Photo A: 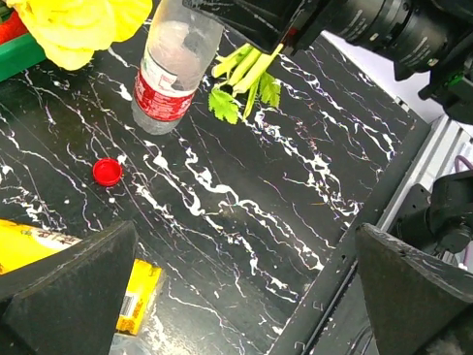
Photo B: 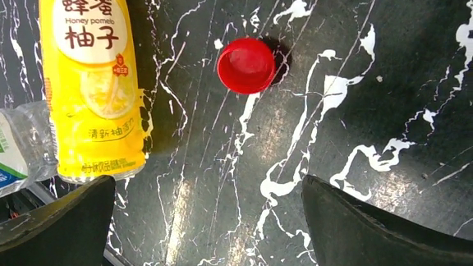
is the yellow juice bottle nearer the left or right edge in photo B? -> Left
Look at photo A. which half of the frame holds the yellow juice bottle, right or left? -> Left
